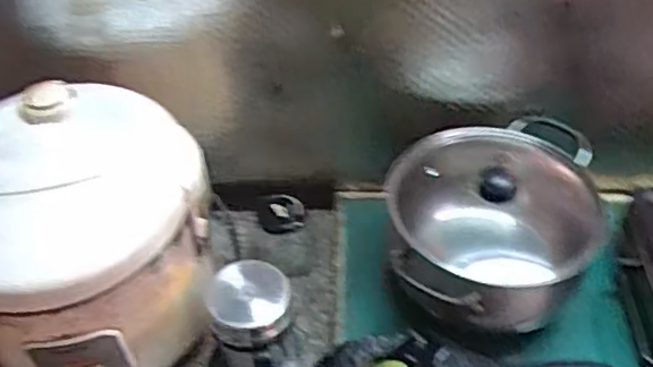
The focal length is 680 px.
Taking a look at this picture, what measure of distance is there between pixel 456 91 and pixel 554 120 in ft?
0.393

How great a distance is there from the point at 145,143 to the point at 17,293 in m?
0.182

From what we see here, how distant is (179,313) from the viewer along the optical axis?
69.2cm

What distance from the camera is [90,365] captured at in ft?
2.134

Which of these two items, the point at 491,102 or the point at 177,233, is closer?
the point at 177,233

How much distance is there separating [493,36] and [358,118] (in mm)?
208

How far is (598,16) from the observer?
735 mm

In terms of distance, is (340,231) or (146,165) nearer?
(146,165)

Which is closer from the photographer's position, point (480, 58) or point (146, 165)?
point (146, 165)

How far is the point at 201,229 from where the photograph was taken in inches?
27.02

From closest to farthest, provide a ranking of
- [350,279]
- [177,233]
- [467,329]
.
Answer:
[177,233] → [467,329] → [350,279]

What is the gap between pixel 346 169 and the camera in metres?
0.949

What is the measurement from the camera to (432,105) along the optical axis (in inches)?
33.30

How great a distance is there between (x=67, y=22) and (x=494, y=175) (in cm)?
48.5

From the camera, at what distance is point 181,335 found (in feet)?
2.368

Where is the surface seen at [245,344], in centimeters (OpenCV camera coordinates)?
(-7.8, 15.6, 65.2)

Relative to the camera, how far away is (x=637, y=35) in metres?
0.756

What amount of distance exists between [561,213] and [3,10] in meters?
0.663

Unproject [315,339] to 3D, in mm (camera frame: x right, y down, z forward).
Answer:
(-12, 177, 771)

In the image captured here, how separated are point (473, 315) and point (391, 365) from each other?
4.14 inches

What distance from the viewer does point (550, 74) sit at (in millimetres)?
795

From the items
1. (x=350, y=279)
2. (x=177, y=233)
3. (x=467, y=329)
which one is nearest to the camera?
(x=177, y=233)

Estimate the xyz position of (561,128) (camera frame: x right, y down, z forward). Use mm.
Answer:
(274, -64, 796)
